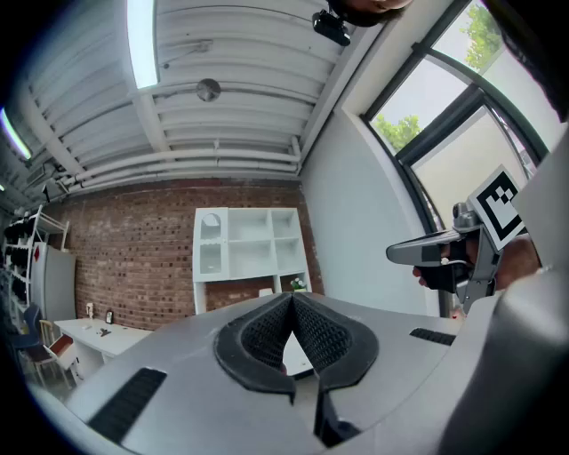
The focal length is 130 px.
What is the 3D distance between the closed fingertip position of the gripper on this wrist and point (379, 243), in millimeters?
1051

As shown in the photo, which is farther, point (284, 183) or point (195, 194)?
point (284, 183)

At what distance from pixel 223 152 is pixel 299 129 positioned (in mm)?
1015

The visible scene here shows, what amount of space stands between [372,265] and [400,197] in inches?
21.96

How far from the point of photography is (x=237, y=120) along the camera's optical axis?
1301 millimetres

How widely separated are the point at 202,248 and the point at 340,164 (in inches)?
59.38

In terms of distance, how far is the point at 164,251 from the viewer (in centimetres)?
115.0

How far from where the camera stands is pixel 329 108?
113.7 centimetres

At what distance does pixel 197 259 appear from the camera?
0.972m

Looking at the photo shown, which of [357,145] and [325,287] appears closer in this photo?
[357,145]

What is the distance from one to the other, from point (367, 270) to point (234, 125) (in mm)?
2098

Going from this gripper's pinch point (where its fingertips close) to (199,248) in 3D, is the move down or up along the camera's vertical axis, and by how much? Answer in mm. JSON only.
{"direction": "down", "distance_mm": 133}

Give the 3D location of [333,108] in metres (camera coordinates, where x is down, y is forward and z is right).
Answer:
(-1.302, 1.166, 0.510)

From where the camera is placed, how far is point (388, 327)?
0.048 m

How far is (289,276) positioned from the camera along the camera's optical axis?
4.753ft

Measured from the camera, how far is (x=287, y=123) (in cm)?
145.4

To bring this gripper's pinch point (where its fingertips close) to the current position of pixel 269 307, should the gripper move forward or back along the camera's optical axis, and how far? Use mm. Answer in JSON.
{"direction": "back", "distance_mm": 28}

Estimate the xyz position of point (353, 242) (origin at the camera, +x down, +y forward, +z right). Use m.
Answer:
(0.145, 1.149, 0.597)

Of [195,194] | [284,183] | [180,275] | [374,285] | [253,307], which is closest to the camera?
[253,307]

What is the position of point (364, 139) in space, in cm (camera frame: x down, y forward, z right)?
(-73.1, 92.1, 64.6)

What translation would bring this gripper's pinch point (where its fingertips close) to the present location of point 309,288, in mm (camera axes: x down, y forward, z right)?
(528, 1072, 199)

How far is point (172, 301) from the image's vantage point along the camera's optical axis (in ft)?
3.300

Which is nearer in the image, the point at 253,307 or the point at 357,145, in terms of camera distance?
the point at 253,307

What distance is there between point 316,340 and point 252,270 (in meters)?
1.347

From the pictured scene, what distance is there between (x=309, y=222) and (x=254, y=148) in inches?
51.00

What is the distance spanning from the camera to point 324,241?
154.7cm

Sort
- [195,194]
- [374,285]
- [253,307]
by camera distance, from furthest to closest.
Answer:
1. [195,194]
2. [374,285]
3. [253,307]
